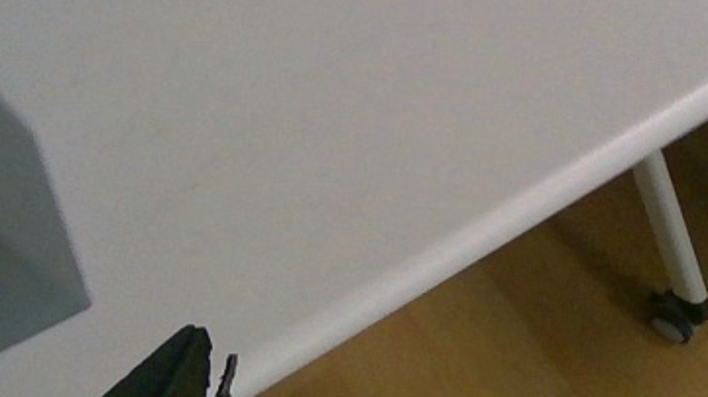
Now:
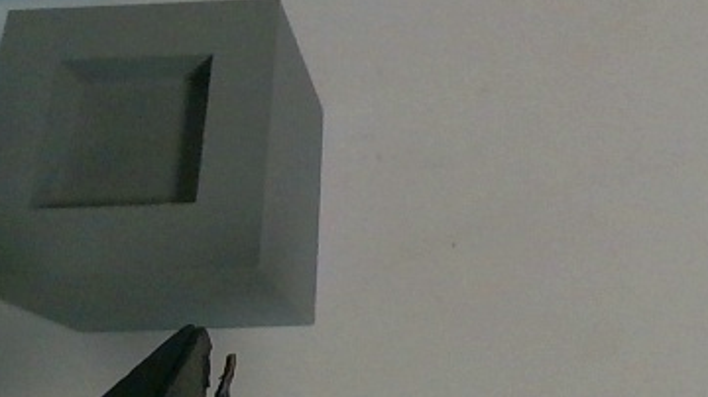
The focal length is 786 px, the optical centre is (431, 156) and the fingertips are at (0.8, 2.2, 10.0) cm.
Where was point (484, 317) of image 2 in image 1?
[250, 230]
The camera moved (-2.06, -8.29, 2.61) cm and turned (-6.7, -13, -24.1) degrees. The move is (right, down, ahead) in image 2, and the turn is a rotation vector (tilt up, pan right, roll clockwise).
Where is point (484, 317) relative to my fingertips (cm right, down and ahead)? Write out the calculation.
Match in image 1: (250, 230)
Lens distortion: small
Corrected for the turn = (250, 230) rotated by (6.7, 13, 24.1) degrees = (431, 98)
Parallax in y = 98 − 317 = -219 px
Pixels from centre = 98 − 156 = -58 px
Depth = (focal length × move down − pixels from centre × move ahead) ÷ parallax = (786 × (-8.29) − (-58) × 2.61) ÷ (-219) = (-6515.94 − (-151.38)) ÷ (-219) = -6364.56 ÷ (-219) = 29.1 cm
Right of the camera = (x − centre x) × depth ÷ focal length = (484 − 431) × 29.1 ÷ 786 = 2.0 cm
Down from the camera = (y − centre y) × depth ÷ focal length = (317 − 156) × 29.1 ÷ 786 = 6.0 cm
Offset = (right, down, depth) − fingertips = (2.0, 6.0, 29.1) − (0.8, 2.2, 10.0) = (1.2, 3.8, 19.1) cm
Between the fingers? no
